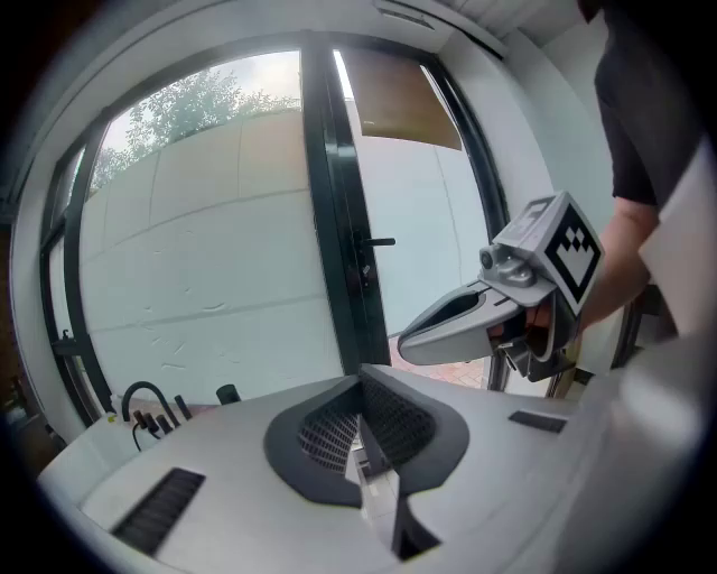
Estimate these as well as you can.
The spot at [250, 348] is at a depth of 56 centimeters.
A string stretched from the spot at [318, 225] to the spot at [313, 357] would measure 48 centimeters.
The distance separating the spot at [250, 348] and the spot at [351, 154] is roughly 84 centimeters.
